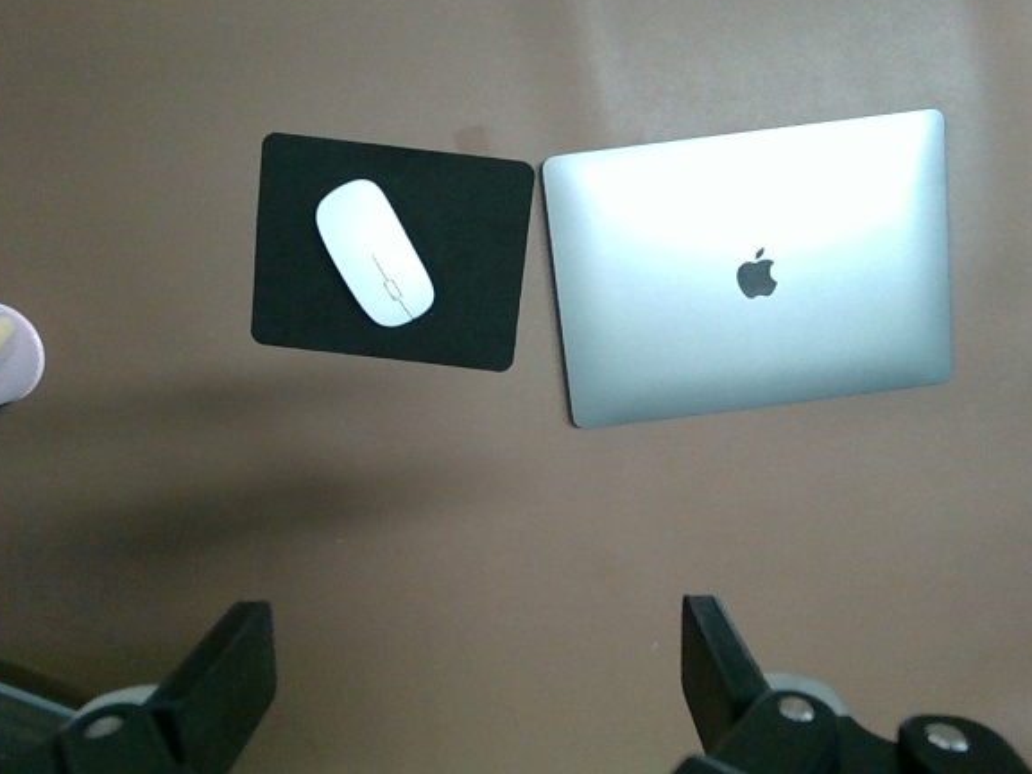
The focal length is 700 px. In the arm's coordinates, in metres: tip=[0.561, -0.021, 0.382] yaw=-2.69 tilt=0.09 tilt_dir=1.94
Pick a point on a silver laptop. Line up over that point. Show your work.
Silver laptop: pixel (764, 267)
Going straight down, the gripper lands at: (515, 345)
Gap right in the image ≈ 0.192 m
Gap up in the image ≈ 0.058 m
Image right, in the arm's axes = (cos(yaw), sin(yaw)) = (cos(-2.69), sin(-2.69)) = (-0.900, -0.436)
Image up, in the arm's axes = (-sin(yaw), cos(yaw)) = (0.436, -0.900)
Move = gap right × image right + gap up × image up = 0.192 × (-0.900, -0.436) + 0.058 × (0.436, -0.900) = (-0.148, -0.136) m
Goal = tip + move = (0.561, -0.021) + (-0.148, -0.136) = (0.413, -0.157) m
Distance to move = √((-0.148)² + (-0.136)²) = 0.201 m
Lined up before the move (within 0.02 m)? 0.201 ≥ 0.02, so no
